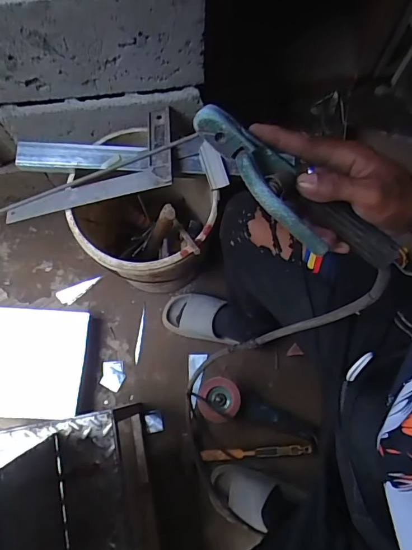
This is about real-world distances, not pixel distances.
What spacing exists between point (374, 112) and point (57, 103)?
109.4 centimetres

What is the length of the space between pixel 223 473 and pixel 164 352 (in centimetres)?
32.0

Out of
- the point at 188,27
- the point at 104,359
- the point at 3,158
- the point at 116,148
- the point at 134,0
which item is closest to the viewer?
the point at 134,0

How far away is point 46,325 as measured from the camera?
102.3cm

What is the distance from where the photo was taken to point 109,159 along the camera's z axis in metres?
0.774

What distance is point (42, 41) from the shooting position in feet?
2.118

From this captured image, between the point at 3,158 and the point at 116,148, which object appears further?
the point at 3,158

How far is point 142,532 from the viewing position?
3.088 feet

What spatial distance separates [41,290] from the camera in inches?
43.36

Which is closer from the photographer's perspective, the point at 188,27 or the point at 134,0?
the point at 134,0

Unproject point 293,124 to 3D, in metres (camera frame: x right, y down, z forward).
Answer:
(0.278, -0.478, 1.269)

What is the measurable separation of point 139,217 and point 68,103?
0.994 feet

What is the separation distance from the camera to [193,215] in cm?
109.6

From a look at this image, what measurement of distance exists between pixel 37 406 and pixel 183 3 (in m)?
0.904

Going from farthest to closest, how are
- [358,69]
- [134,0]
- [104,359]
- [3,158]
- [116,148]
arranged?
[358,69] > [104,359] > [3,158] > [116,148] > [134,0]

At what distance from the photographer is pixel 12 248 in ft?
3.720

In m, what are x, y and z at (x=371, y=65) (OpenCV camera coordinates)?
(0.506, -0.637, 1.220)

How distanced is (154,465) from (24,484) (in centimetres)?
39.0

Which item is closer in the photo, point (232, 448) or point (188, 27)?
point (188, 27)

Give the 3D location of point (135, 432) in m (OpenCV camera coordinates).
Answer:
(-0.178, 0.394, 1.003)

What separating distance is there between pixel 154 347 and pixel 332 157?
0.790m

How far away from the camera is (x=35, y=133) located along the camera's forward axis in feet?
2.695

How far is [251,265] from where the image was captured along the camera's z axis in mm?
596
